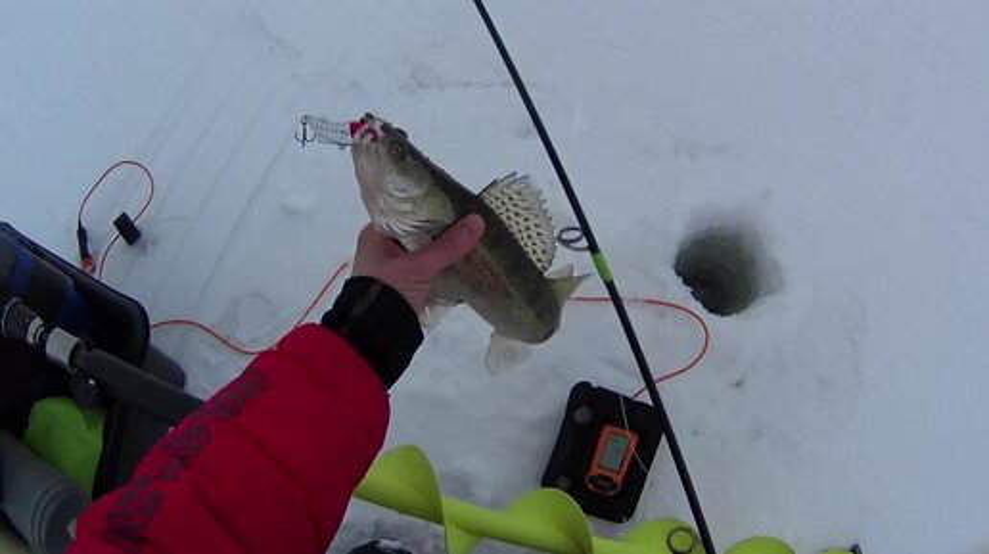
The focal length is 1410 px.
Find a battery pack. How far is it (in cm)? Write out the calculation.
Position in the image: (604, 451)
Opposite edges: (598, 516), (608, 390)
Size in pixels = √((608 − 598)² + (516 − 390)²) = 126 px
True size ≈ 14.7 cm
Depth = focal length × true size ÷ size in pixels = 1410 × 14.7 ÷ 126 = 164.5 cm
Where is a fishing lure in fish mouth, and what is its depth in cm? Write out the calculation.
Position in the image: (345, 129)
Opposite edges: (303, 125), (403, 131)
Size in pixels = √((403 − 303)² + (131 − 125)²) = 100 px
True size ≈ 8.7 cm
Depth = focal length × true size ÷ size in pixels = 1410 × 8.7 ÷ 100 = 122.7 cm
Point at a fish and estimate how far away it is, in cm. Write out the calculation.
Position in the image: (501, 248)
Opposite edges: (351, 121), (558, 328)
Size in pixels = √((558 − 351)² + (328 − 121)²) = 293 px
True size ≈ 28.1 cm
Depth = focal length × true size ÷ size in pixels = 1410 × 28.1 ÷ 293 = 135.2 cm
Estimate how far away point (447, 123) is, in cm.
190.1
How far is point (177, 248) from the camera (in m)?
1.858
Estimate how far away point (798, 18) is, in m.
1.923
